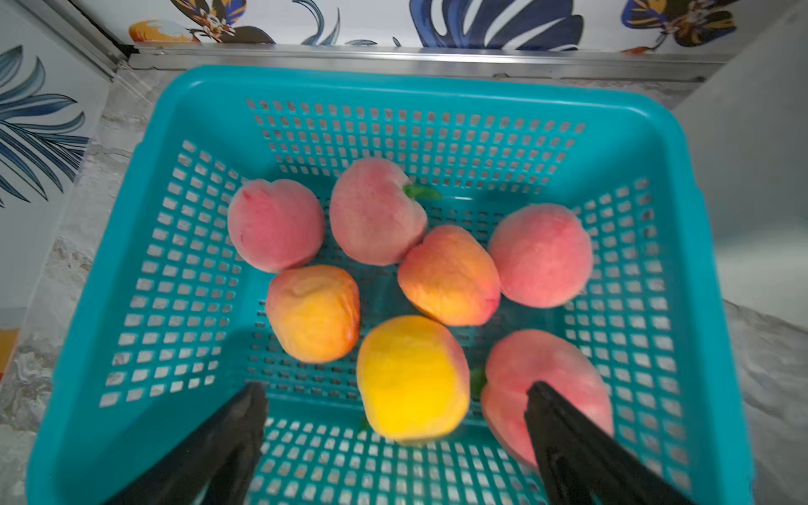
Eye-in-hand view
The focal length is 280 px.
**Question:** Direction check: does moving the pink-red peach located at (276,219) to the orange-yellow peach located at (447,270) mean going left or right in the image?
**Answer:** right

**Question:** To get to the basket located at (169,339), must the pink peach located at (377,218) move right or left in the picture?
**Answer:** left

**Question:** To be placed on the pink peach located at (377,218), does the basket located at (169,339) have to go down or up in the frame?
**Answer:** up

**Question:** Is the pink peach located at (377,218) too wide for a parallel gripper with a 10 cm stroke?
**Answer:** nope

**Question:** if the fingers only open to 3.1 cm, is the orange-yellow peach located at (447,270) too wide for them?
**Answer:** yep

